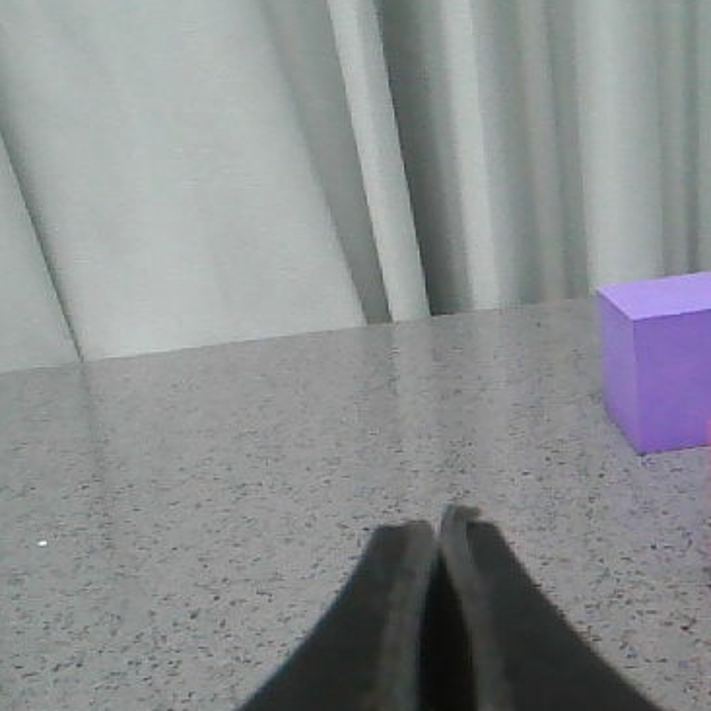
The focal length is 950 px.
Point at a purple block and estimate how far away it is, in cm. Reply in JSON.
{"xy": [688, 340], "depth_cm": 38.5}
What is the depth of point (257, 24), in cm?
60.6
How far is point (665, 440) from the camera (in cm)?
39.8
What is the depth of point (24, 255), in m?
0.63
